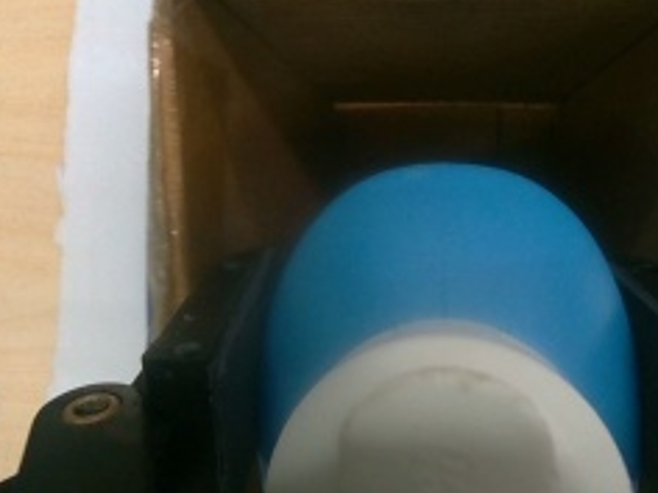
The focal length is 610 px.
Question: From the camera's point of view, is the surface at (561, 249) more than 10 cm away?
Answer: No.

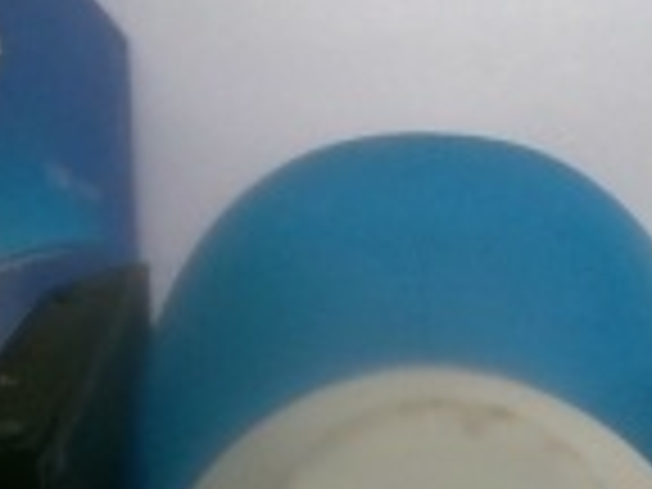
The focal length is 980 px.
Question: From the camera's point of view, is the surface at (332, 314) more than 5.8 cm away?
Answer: Yes.

